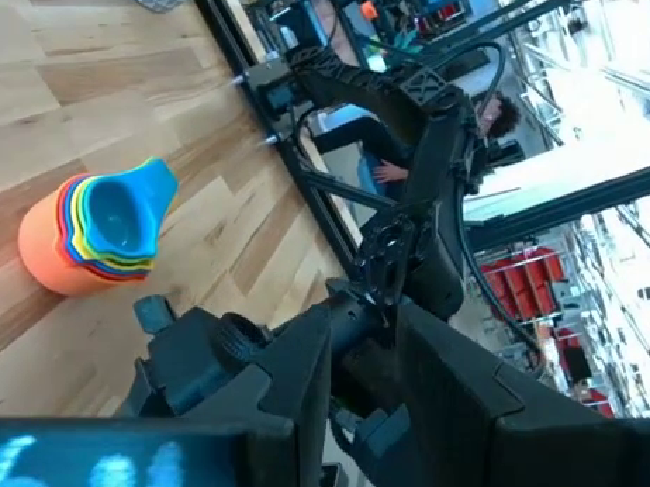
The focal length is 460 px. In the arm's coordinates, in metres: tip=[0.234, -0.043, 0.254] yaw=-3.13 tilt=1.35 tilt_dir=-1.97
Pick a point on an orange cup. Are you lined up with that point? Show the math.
Orange cup: pixel (62, 276)
Spot straight below the gripper: left of the image
Error right in the image ≈ 0.031 m
Error up in the image ≈ 0.138 m
Image right, in the arm's axes = (cos(yaw), sin(yaw)) = (cos(-3.13), sin(-3.13)) = (-1.000, -0.012)
Image up, in the arm's axes = (-sin(yaw), cos(yaw)) = (0.012, -1.000)
Move = error right × image right + error up × image up = 0.031 × (-1.000, -0.012) + 0.138 × (0.012, -1.000) = (-0.029, -0.138) m
Goal = tip + move = (0.234, -0.043) + (-0.029, -0.138) = (0.205, -0.181) m
Length of the move = √((-0.029)² + (-0.138)²) = 0.141 m
Lined up (within 0.02 m)? 0.141 ≥ 0.02, so no
